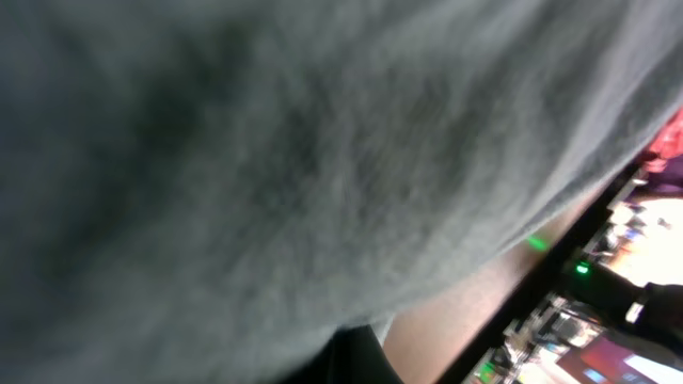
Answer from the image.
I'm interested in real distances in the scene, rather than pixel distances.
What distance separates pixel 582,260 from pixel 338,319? 474 millimeters
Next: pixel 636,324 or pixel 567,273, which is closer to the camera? pixel 636,324
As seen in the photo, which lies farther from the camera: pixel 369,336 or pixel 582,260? pixel 582,260
